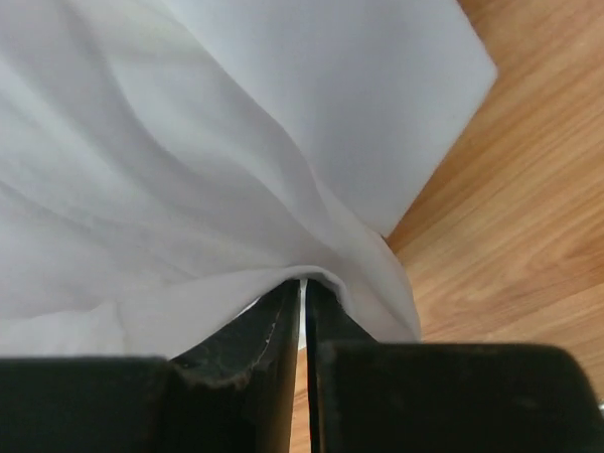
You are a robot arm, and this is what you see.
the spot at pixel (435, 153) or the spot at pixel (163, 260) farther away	The spot at pixel (163, 260)
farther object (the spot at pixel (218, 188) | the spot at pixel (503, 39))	The spot at pixel (218, 188)
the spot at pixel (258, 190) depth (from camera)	13.1 cm
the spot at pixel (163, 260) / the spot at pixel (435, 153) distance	10.3 cm
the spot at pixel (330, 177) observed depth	12.6 cm
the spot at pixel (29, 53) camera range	11.9 cm
